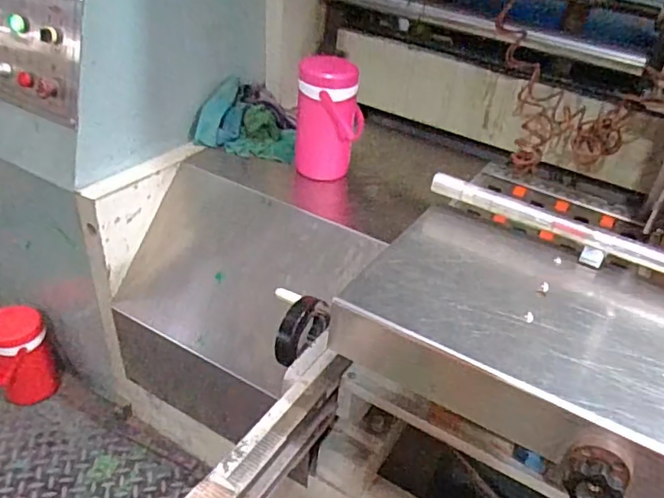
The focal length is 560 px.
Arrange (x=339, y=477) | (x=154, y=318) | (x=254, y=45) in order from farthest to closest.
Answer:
(x=254, y=45) > (x=154, y=318) > (x=339, y=477)

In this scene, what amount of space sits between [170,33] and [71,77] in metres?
0.220

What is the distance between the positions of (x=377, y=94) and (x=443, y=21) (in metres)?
0.282

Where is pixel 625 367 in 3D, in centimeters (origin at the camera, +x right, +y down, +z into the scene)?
(34.7, 14.1, 64.3)

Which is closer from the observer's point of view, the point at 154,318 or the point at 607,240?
the point at 607,240

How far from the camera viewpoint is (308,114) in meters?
1.127

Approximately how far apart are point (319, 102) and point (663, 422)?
2.629 ft

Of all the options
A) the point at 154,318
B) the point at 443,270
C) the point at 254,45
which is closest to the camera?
the point at 443,270

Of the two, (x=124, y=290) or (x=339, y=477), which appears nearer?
(x=339, y=477)

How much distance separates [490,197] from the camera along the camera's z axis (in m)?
0.860

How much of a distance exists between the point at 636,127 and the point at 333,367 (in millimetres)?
861

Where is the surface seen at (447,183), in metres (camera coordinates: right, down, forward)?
(0.183, -0.104, 0.883)

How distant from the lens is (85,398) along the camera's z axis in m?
1.485

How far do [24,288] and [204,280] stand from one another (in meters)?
0.555

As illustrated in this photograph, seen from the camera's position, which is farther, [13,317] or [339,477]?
[13,317]

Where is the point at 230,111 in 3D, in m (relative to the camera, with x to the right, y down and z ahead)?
(-0.234, -0.320, 1.332)

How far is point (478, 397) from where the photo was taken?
2.571 feet

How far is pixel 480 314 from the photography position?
69.8cm

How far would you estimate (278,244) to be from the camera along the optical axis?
3.705ft

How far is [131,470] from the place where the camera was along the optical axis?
4.381ft

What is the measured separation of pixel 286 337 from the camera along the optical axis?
880mm

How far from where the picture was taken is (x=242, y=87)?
53.94 inches

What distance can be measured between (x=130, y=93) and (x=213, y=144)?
22.0 cm
